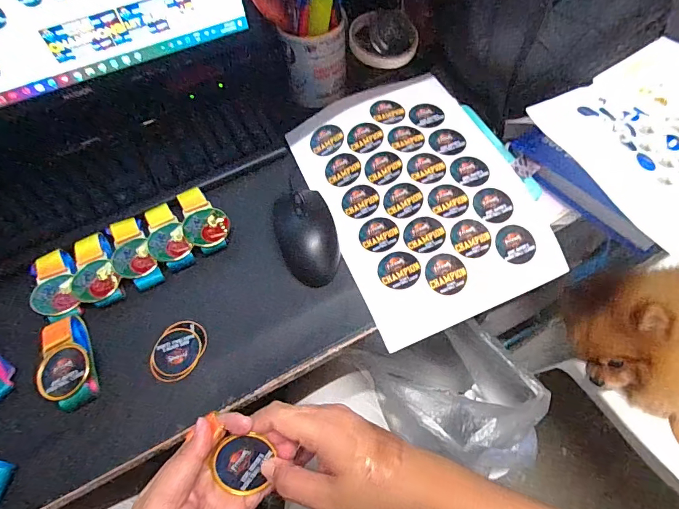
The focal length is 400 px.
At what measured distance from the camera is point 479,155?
1.479 feet

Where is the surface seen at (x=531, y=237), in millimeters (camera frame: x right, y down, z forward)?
(197, -17, 416)

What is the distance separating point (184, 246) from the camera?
418mm

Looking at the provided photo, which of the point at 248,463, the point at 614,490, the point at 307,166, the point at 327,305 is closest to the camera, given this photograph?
the point at 248,463

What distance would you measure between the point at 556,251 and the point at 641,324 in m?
0.228

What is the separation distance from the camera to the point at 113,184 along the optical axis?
457mm

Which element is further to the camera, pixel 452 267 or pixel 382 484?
pixel 452 267

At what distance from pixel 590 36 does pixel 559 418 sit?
772mm

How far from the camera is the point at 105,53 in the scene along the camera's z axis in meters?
0.433

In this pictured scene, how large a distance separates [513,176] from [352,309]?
0.755 feet

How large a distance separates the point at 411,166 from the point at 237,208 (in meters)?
0.199

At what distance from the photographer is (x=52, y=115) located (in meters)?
0.460

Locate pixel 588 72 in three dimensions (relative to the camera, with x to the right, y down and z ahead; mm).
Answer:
(293, -214, 478)

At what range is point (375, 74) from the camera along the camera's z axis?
512 mm

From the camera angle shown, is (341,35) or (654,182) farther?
(341,35)

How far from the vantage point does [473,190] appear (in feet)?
1.416

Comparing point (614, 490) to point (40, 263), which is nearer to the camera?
point (40, 263)

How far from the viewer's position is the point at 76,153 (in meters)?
0.484

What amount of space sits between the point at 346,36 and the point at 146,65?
242 mm

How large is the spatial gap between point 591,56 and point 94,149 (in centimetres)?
59.2

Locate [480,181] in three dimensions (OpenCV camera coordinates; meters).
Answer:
(0.152, -0.079, 0.437)

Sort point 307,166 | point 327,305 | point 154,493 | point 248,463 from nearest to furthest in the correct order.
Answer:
point 154,493
point 248,463
point 327,305
point 307,166

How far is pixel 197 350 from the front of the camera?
383 mm
